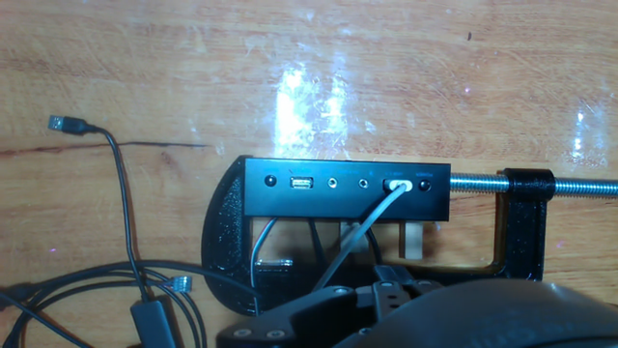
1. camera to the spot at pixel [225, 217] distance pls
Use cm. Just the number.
37.1
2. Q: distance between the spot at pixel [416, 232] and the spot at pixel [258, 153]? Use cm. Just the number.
15.5
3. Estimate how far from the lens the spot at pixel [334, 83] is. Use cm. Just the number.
39.1
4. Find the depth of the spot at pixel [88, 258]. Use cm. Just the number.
38.5
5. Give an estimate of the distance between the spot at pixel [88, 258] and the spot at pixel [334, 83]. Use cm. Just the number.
26.7
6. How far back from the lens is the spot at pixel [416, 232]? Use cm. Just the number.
37.4
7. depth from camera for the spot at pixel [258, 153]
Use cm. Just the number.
39.0
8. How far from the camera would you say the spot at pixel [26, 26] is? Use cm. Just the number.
38.0
